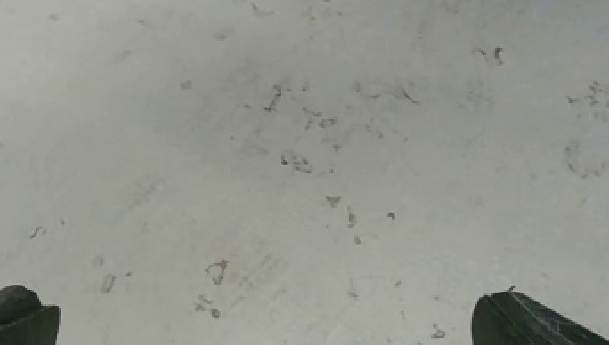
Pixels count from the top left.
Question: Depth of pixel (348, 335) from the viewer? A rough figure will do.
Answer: Estimated at 14 inches.

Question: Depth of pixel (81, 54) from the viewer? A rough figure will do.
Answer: Estimated at 21 inches.

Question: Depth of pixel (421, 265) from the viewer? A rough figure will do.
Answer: Estimated at 15 inches.

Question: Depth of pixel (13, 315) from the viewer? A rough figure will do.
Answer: Estimated at 5 inches.

